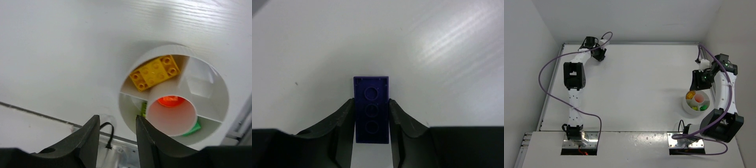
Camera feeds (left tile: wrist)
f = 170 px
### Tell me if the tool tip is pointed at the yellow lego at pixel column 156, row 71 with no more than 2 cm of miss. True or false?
false

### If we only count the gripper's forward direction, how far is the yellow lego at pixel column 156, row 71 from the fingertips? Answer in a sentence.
It's 9.2 cm.

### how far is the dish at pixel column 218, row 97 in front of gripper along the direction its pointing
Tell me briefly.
Roughly 7.3 cm.

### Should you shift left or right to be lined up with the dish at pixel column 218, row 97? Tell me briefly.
Right, that's it.

